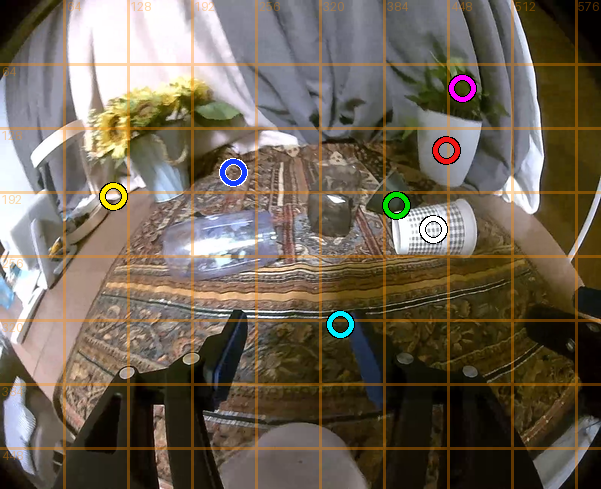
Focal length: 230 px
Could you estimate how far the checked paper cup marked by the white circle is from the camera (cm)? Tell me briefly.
Approximately 22.0 centimeters.
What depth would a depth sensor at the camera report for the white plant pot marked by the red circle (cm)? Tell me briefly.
Close to 34.1 centimeters.
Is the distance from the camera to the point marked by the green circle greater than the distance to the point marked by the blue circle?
no
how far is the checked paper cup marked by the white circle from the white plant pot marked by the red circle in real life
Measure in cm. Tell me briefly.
I get 25.1 centimeters.
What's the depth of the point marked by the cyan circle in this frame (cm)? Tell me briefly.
Its depth is about 20.6 centimeters.
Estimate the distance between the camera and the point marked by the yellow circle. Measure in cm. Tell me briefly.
Around 55.9 centimeters.
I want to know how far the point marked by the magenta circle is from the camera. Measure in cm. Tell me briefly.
Estimated at 23.8 centimeters.
